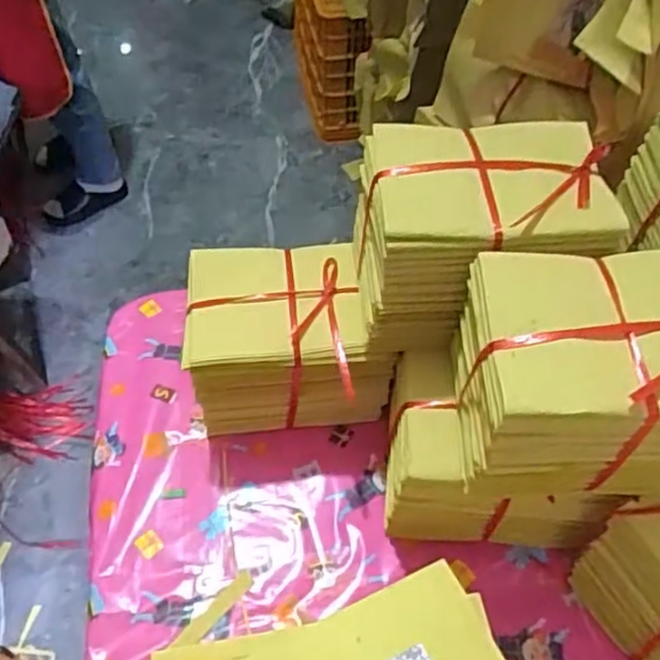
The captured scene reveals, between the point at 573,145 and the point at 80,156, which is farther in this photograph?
the point at 80,156

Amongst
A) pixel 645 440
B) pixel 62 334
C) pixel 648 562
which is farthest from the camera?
pixel 62 334

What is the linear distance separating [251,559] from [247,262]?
248 mm

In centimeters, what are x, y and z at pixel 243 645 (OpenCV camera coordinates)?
(-5.8, 21.2, 47.4)

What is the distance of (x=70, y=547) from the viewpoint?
134.5cm

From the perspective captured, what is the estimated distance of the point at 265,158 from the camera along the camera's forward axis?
1.904 meters

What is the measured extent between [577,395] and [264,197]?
5.070 feet

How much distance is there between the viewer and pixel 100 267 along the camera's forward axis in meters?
1.763

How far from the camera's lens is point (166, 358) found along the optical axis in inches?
27.20

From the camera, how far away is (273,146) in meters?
1.924

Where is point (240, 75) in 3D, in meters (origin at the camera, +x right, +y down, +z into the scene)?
(-0.257, -0.733, 2.029)

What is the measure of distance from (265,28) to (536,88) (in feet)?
5.104

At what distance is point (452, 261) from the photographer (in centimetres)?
45.7

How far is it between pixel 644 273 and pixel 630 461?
0.117 m

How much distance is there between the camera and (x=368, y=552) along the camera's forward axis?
1.900 feet

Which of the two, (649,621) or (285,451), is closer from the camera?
(649,621)

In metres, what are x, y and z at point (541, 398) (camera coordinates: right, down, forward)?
(0.112, 0.036, 0.374)

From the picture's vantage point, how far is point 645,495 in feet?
1.523

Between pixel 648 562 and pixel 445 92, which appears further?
pixel 445 92

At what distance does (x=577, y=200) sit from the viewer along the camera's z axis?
1.500 ft

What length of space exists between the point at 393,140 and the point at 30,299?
141.5cm

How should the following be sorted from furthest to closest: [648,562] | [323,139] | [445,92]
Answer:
1. [323,139]
2. [445,92]
3. [648,562]

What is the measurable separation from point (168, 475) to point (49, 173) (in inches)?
54.44
